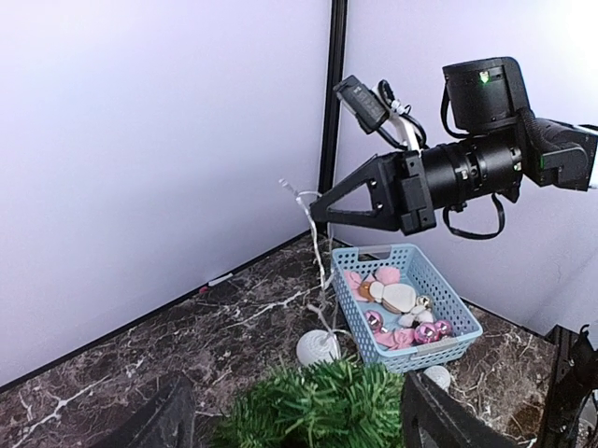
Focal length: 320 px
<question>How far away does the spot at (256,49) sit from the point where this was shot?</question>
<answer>585 millimeters</answer>
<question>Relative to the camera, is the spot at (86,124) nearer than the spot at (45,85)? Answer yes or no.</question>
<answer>no</answer>
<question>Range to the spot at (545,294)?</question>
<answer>571 millimeters</answer>
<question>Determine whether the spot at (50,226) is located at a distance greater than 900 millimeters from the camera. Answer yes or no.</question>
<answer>no</answer>
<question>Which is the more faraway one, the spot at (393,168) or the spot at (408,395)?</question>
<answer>the spot at (393,168)</answer>
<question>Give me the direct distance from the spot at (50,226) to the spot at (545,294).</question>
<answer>998 millimeters</answer>
